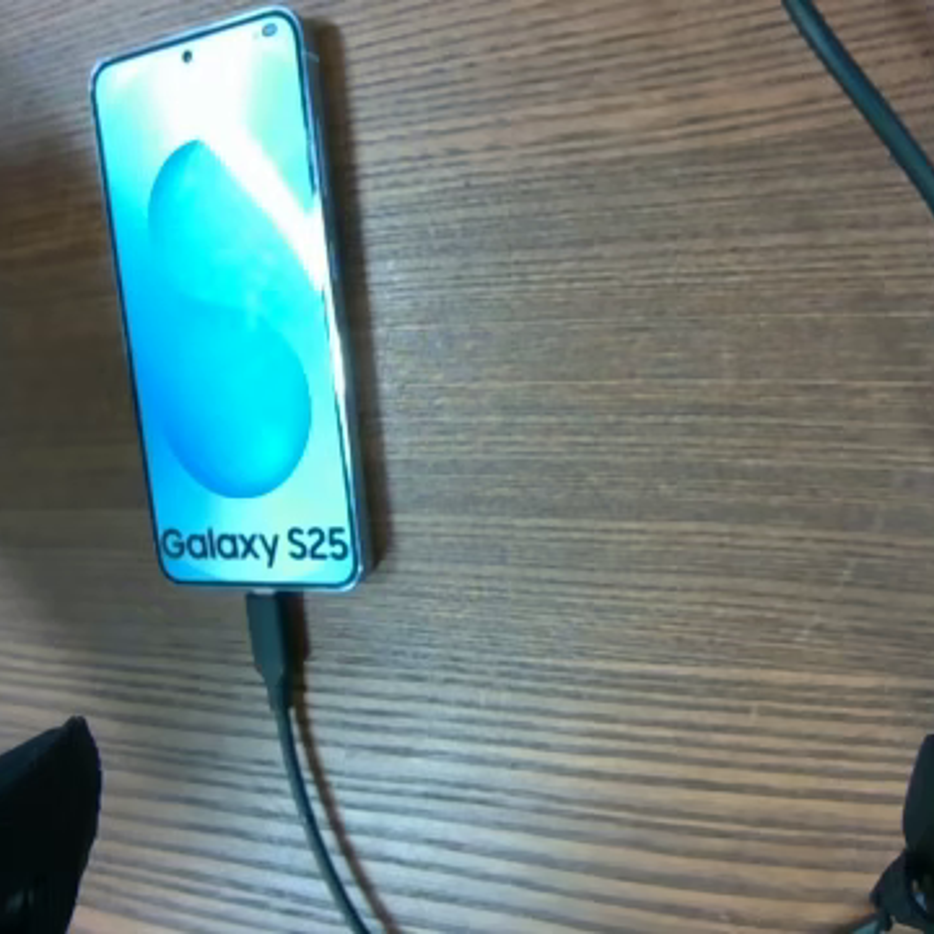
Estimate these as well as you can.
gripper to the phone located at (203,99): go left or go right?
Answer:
Confirmed: left.
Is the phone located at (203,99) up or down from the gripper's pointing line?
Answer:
You'd move up.
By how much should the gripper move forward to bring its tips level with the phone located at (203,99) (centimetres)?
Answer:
16.0cm along the approach axis.
